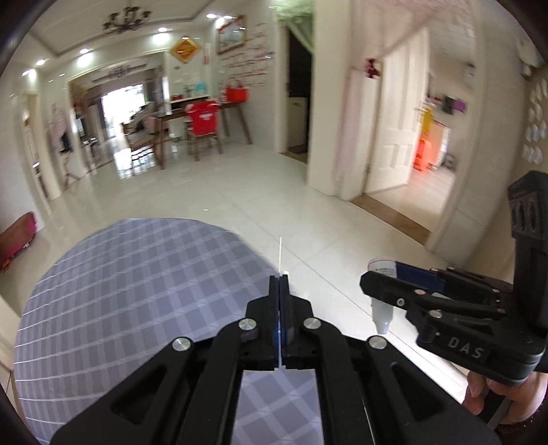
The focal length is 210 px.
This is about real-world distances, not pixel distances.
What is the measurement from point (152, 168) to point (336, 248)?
2.578 m

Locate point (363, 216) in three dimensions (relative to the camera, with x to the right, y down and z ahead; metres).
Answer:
(0.701, -0.099, 1.578)

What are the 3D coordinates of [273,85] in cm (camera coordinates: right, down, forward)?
(-2.7, -178.2, 217.7)

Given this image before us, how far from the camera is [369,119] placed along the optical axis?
4.470 ft

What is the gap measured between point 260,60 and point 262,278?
2928 mm

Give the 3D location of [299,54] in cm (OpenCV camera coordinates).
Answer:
(28.5, -209.1, 186.3)

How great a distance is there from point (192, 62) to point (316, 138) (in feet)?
11.431

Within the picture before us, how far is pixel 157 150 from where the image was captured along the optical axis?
2.459 metres

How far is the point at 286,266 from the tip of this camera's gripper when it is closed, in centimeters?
107.1

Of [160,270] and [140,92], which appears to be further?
[140,92]

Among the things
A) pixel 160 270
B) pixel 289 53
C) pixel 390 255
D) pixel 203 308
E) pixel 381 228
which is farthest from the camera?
pixel 289 53

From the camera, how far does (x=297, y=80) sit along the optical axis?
7.167 ft

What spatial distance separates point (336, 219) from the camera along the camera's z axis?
154.0 centimetres

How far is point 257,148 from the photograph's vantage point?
9.548ft

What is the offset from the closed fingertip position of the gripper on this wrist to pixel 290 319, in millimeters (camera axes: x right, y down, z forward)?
(7, 3, -49)

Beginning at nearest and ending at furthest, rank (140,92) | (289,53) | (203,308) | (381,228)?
(203,308) < (381,228) < (289,53) < (140,92)

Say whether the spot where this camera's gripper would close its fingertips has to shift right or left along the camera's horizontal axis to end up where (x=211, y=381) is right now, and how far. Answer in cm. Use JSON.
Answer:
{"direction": "left", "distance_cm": 1.9}

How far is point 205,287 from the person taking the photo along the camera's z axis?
0.250 metres

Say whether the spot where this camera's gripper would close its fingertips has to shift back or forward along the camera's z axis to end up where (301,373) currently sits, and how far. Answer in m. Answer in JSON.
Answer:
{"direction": "forward", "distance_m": 0.037}

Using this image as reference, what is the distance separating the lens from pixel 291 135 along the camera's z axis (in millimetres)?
2707

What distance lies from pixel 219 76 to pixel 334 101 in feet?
9.059

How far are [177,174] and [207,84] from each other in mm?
2499

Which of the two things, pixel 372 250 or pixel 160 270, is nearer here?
pixel 160 270

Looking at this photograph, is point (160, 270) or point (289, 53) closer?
point (160, 270)

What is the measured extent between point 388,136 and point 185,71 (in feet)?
12.732

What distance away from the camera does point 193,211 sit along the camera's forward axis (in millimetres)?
1622

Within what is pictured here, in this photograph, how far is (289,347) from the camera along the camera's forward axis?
68mm
